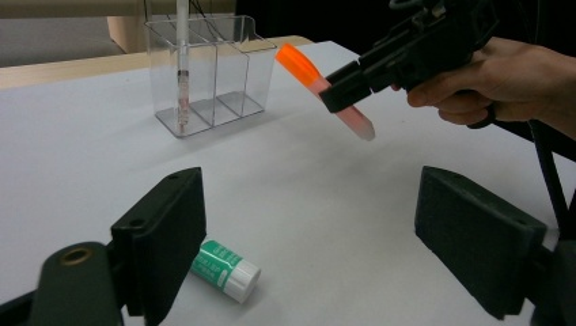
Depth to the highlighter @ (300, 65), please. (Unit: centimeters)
26.2 centimeters

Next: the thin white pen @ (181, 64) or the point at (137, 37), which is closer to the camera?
the thin white pen @ (181, 64)

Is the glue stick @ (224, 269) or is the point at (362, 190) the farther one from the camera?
the point at (362, 190)

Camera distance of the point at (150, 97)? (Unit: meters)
0.365 meters

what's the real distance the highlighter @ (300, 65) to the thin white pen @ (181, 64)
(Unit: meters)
0.107 meters

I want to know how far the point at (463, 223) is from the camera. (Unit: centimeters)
7.7 centimeters

